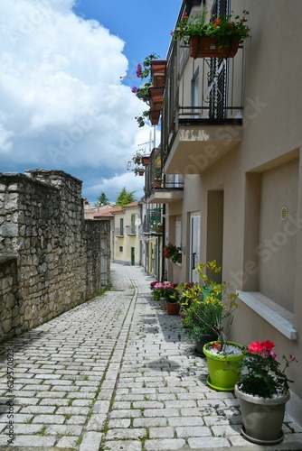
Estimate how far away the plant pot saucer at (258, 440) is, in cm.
254.7
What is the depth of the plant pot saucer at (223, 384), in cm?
347.9
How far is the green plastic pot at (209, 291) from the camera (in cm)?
548.4
